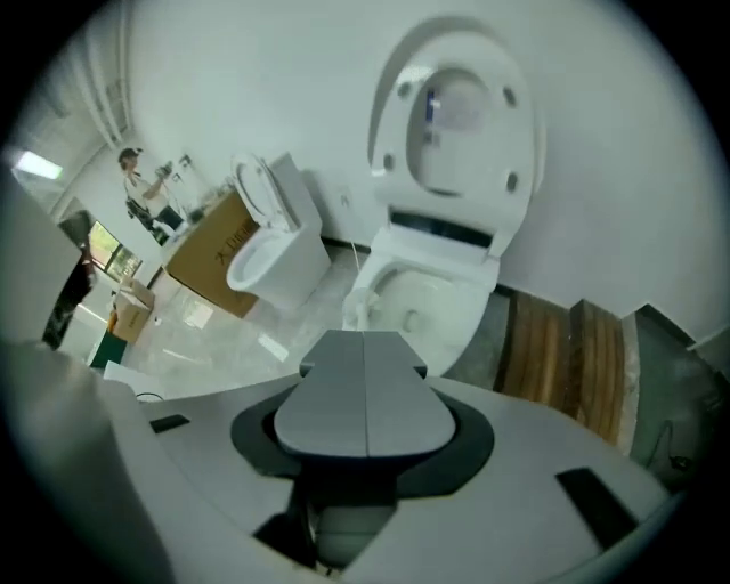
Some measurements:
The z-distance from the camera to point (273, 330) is 103.6 cm.
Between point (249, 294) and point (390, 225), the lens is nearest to point (390, 225).
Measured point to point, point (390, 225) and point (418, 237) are 10.1 cm apart.
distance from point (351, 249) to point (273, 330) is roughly 76.9 cm
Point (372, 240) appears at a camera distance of 101.5 cm.
